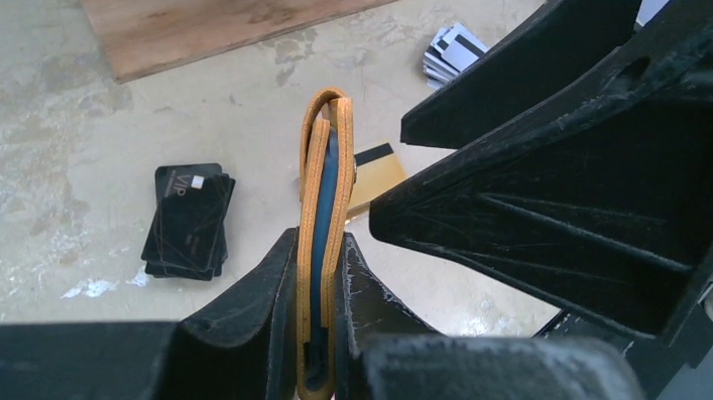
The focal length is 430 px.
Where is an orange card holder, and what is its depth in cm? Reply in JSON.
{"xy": [323, 174], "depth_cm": 10.5}
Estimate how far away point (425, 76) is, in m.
0.53
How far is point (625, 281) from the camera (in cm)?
10.9
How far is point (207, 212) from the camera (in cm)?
37.2
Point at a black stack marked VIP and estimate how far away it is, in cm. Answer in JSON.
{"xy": [190, 222], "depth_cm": 36.5}
